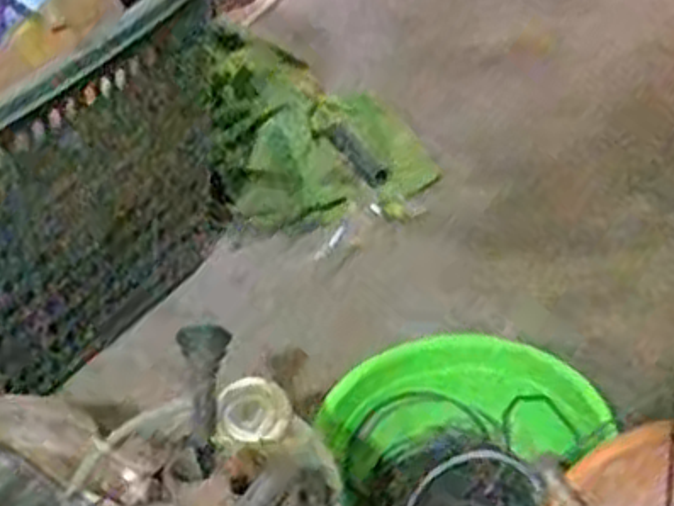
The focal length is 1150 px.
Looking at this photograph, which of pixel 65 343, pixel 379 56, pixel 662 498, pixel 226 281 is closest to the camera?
pixel 662 498

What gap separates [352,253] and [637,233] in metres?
0.273

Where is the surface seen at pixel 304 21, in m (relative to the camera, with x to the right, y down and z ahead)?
(-0.036, -0.259, 1.297)

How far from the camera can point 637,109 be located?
1.180 meters

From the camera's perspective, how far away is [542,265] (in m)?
1.093

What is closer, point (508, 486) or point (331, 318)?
point (508, 486)

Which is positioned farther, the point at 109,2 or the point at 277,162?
the point at 277,162

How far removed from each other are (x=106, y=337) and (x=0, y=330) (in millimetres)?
106

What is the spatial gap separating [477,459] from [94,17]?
437 millimetres

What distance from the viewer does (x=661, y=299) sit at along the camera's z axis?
1056mm

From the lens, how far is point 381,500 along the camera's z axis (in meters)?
0.851

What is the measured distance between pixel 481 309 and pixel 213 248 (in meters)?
0.257

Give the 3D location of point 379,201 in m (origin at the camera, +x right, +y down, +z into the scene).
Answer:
(0.041, -0.049, 1.099)

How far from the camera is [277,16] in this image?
1.301 m

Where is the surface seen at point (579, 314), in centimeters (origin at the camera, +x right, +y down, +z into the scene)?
(22.7, 5.8, 106.6)

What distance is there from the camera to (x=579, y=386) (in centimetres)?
88.3

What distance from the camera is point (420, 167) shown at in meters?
1.142

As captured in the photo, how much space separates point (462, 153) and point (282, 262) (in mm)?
252

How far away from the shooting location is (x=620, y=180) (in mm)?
1142

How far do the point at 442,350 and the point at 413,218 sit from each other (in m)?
0.235

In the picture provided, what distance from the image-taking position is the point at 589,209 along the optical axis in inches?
44.73

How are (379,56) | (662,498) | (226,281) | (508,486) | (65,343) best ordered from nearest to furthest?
(662,498) → (508,486) → (65,343) → (226,281) → (379,56)
